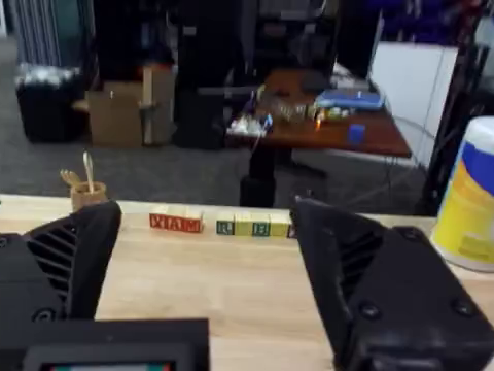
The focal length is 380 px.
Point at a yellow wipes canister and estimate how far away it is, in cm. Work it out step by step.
Location: (492, 196)
Edges: (479, 116), (479, 271)
Apparent span = 271 - 116 = 155 px
Physical span: about 22.9 cm
Depth = focal length * physical span / apparent span = 380 * 22.9 / 155 = 56.1 cm
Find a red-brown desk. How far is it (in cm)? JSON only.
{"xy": [316, 135], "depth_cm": 145.2}
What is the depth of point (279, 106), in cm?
165.3
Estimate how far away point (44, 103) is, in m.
3.25
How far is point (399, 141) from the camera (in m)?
1.40
